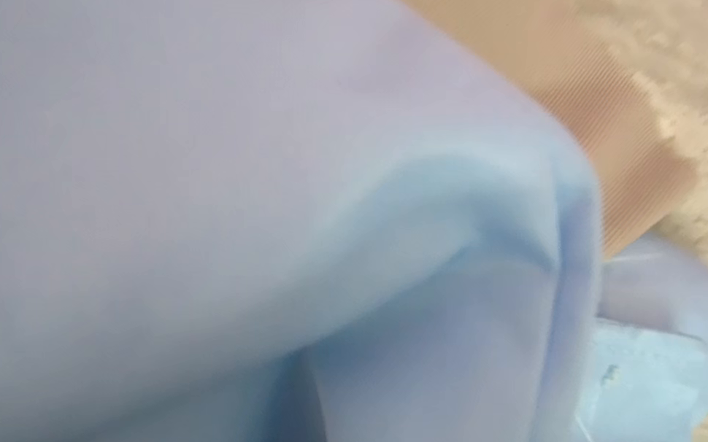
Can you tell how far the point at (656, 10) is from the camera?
15.8 centimetres.
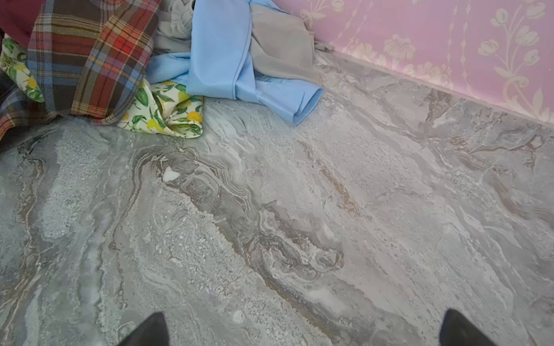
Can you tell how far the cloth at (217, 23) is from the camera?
39.0 centimetres.
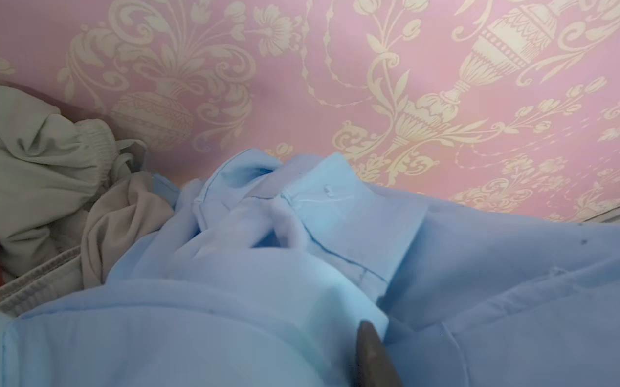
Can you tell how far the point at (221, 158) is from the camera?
43.3 centimetres.
